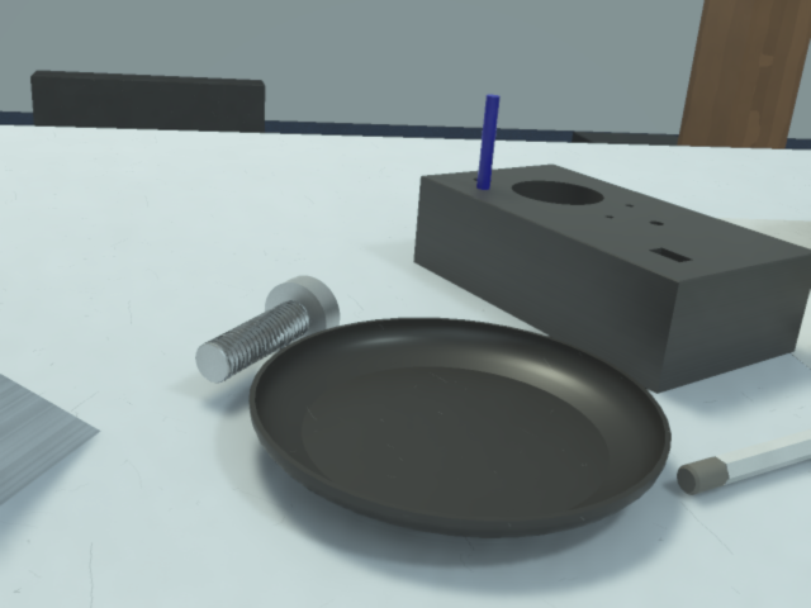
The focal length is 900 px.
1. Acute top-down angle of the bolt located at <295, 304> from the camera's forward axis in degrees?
26
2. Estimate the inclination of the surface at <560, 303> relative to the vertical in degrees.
0
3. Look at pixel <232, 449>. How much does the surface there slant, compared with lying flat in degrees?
0
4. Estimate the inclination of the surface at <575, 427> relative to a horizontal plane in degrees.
0
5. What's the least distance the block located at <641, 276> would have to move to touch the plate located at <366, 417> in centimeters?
2.6
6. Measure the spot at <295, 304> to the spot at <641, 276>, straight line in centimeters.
13.9
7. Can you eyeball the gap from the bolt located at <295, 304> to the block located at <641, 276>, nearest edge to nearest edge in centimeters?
9.5
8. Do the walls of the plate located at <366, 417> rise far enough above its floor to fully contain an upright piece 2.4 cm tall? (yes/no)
No
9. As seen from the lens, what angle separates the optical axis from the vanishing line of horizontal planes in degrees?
22
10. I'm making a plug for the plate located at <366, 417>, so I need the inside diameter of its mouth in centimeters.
13.8
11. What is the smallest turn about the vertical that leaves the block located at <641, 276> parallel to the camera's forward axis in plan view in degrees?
36
